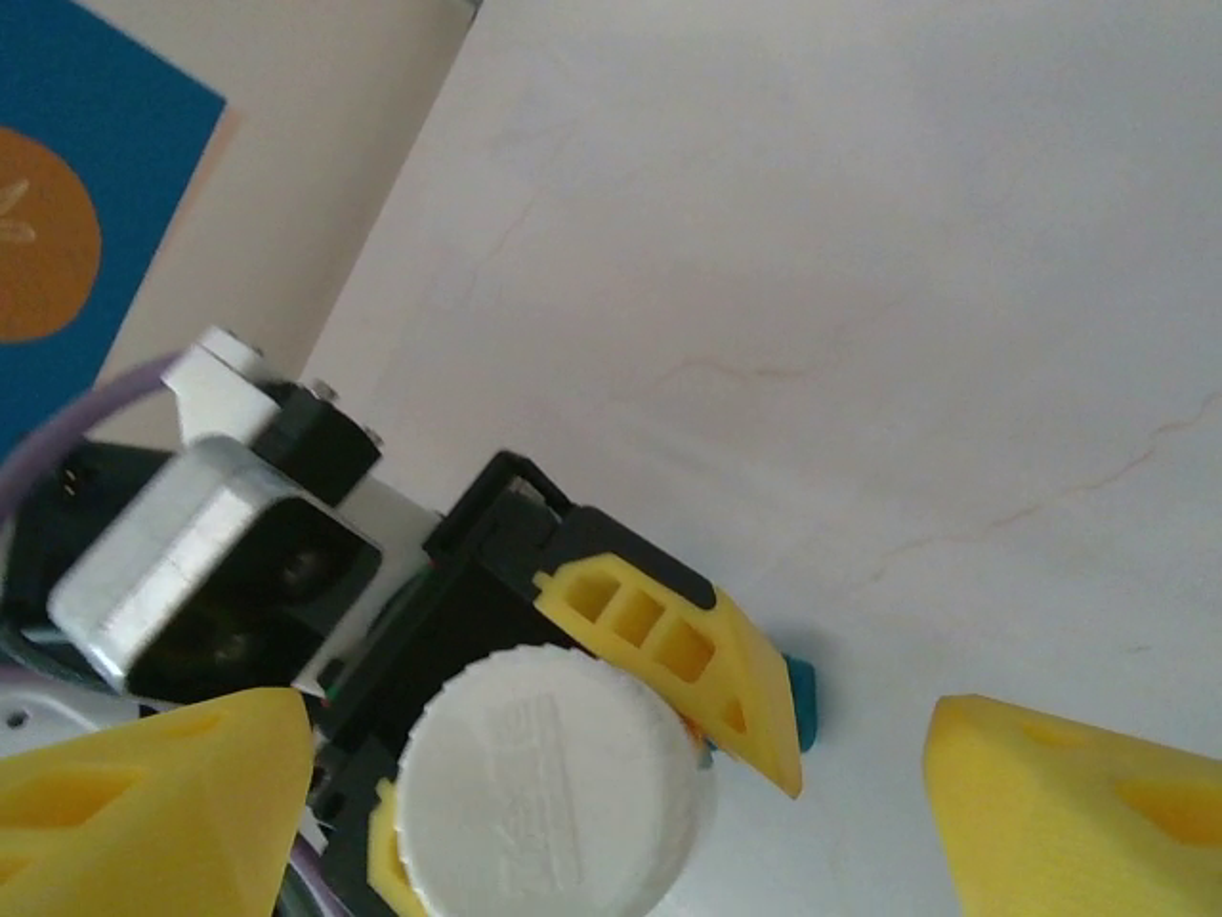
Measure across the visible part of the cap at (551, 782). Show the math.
Real span ≈ 4.2 cm
Endpoints: (398, 782), (695, 782)
Span in the image = 695 - 398 = 297 px
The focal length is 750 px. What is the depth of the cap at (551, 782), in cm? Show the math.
Depth = focal length * real span / span in the image = 750 * 4.2 / 297 = 10.6 cm
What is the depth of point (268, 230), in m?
0.697
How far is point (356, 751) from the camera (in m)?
0.163
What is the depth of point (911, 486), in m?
0.327
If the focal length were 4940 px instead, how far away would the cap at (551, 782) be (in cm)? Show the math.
Depth = focal length * real span / span in the image = 4940 * 4.2 / 297 = 69.9 cm
